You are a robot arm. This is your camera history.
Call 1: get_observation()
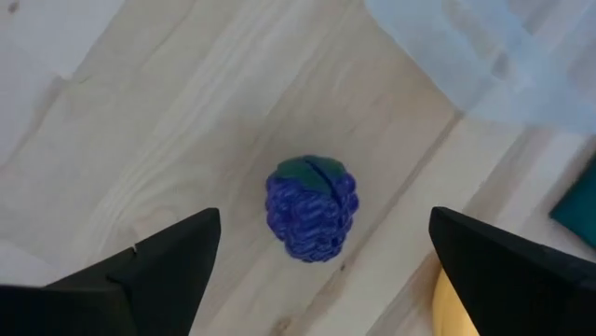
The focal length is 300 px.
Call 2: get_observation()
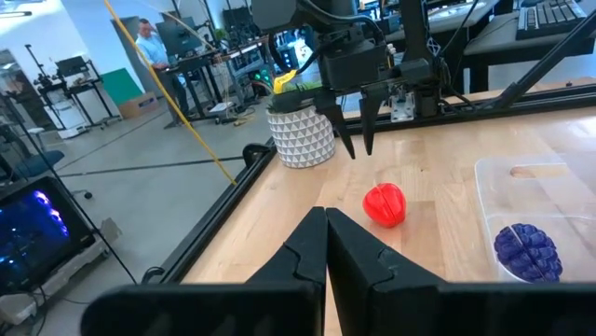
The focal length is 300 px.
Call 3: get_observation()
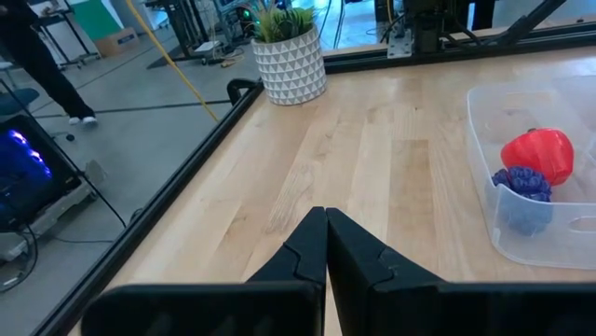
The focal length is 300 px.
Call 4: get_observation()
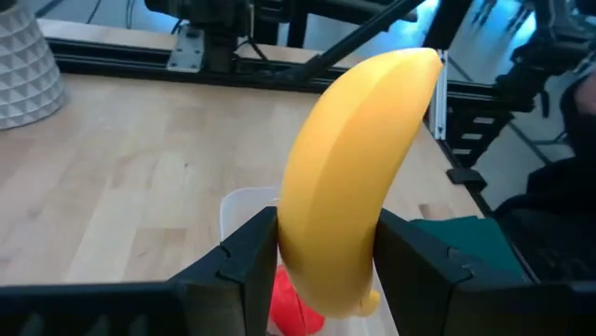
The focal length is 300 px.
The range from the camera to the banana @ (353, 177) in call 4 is 8.7 cm.
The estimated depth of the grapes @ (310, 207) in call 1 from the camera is 14.3 cm.
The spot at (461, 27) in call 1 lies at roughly 18.4 cm from the camera.
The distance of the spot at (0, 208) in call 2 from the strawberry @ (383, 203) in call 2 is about 222.4 cm.
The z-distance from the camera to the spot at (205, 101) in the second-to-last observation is 305.1 cm.
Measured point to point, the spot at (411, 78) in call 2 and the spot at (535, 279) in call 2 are 23.3 cm apart.
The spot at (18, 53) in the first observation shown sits 15.3 cm from the camera.
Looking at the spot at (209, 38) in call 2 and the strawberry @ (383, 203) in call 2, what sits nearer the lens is the strawberry @ (383, 203) in call 2.
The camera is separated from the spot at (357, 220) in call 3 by 34.0 cm.
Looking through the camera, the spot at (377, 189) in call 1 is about 19.5 cm away.
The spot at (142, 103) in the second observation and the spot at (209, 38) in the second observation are 256.7 cm apart.
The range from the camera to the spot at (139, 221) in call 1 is 17.7 cm.
